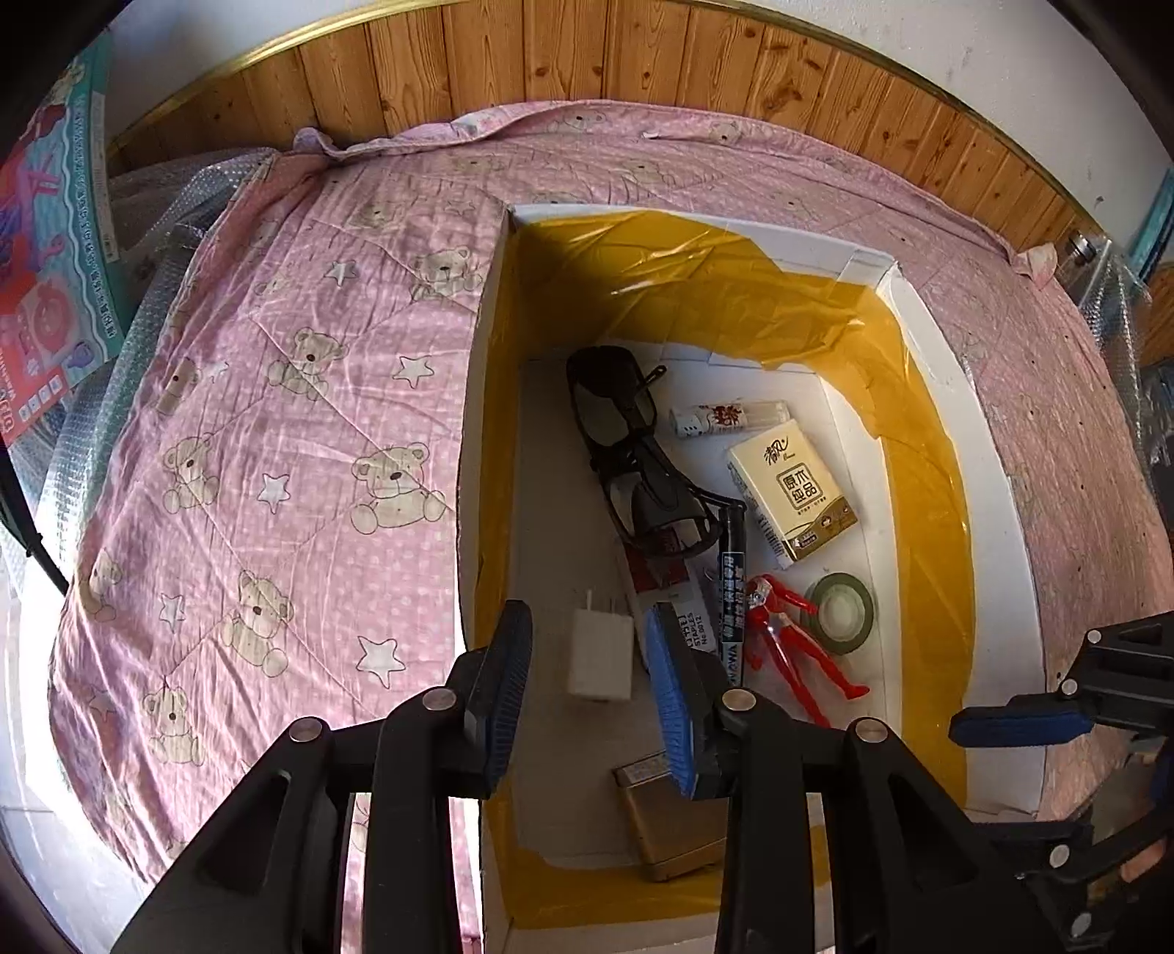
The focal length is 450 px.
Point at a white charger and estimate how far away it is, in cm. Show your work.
Position in the image: (601, 637)
Edge pixels: (571, 643), (632, 648)
Span in pixels = √((632 − 571)² + (648 − 643)²) = 61 px
Real span ≈ 3.0 cm
Depth = focal length × real span / span in pixels = 450 × 3.0 / 61 = 22.1 cm
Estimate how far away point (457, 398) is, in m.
0.28
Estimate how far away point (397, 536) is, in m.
0.24
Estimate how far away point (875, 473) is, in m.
0.24
